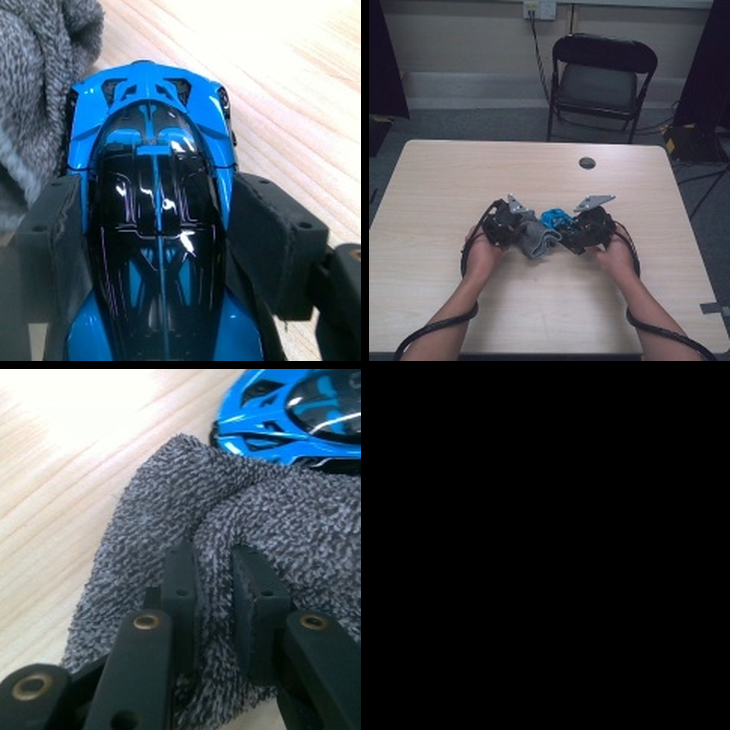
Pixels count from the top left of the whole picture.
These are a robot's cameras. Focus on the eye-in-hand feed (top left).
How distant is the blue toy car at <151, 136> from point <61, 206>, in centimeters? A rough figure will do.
Roughly 4 centimeters.
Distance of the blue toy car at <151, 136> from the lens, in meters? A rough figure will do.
Roughly 0.10 meters.
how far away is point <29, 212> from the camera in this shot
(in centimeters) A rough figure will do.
Roughly 7 centimeters.
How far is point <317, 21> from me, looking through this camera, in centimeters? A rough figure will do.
Roughly 21 centimeters.
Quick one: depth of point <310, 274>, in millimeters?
Roughly 72 millimeters.
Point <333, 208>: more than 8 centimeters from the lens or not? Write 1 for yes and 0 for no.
1
